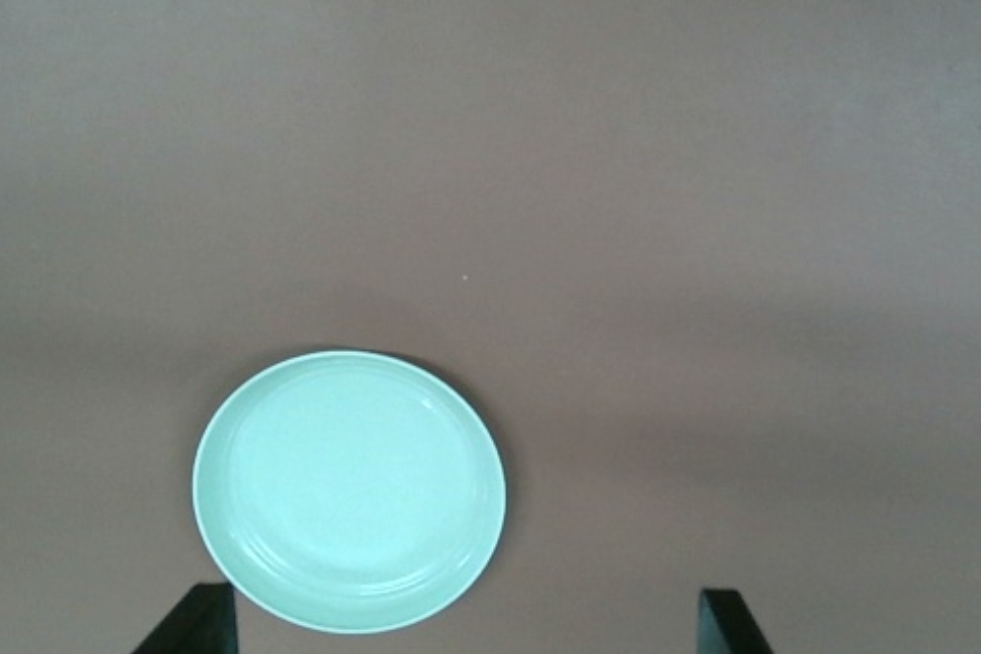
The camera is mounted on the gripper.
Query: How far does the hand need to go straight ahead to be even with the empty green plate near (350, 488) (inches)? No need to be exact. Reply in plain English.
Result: The forward offset of the empty green plate near (350, 488) from the gripper's fingertips along the tool axis is 14 in.
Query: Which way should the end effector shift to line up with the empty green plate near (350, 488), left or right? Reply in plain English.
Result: Measured against the claw, the empty green plate near (350, 488) lies left.
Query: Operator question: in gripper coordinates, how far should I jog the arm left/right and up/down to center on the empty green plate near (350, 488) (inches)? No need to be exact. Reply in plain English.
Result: The alignment correction needed for the empty green plate near (350, 488) in the gripper frame is 4 in left and 4 in down.
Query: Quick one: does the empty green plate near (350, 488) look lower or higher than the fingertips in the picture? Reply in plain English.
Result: The empty green plate near (350, 488) is higher in the picture.
